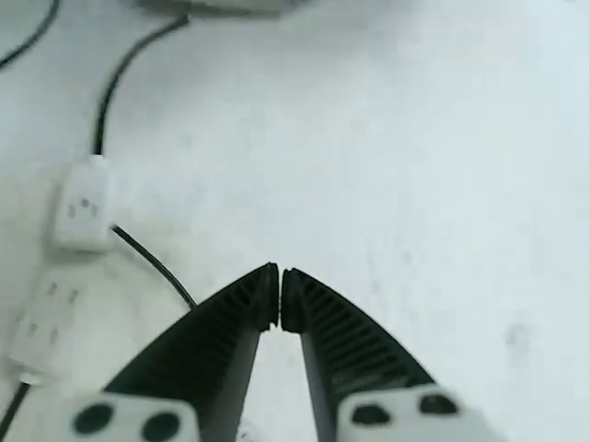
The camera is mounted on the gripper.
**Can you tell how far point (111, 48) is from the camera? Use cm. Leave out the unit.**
29.0

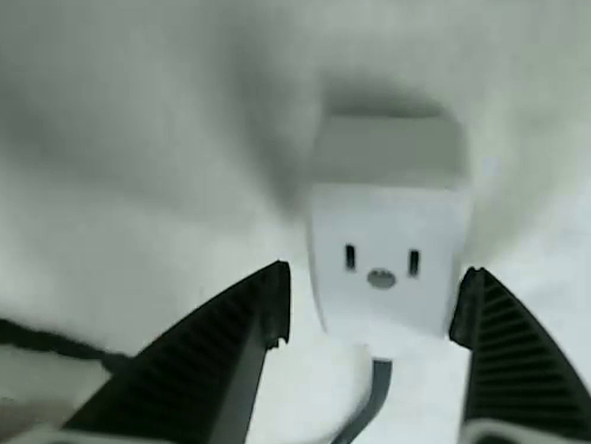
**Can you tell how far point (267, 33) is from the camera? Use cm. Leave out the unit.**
10.8

